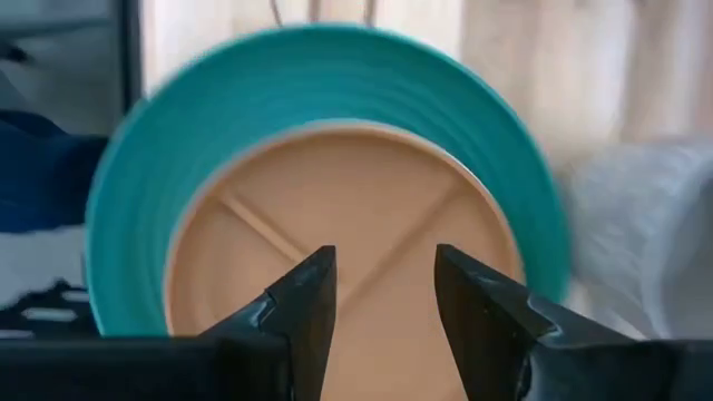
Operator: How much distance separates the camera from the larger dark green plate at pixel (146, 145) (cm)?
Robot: 18.9
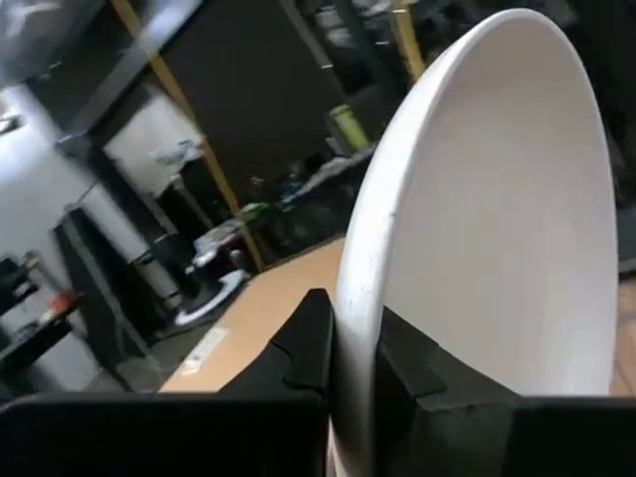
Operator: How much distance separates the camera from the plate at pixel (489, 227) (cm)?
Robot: 17.3
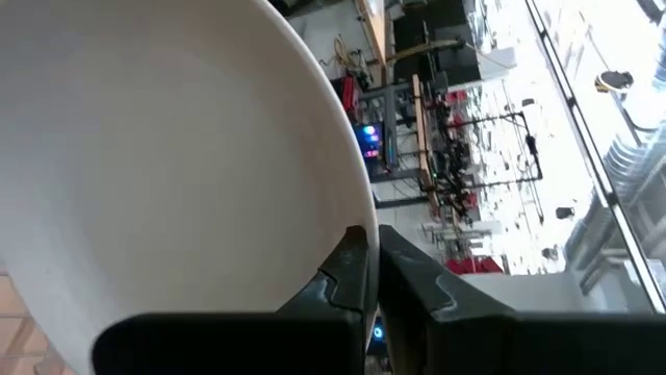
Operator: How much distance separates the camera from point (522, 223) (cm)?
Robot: 433.2
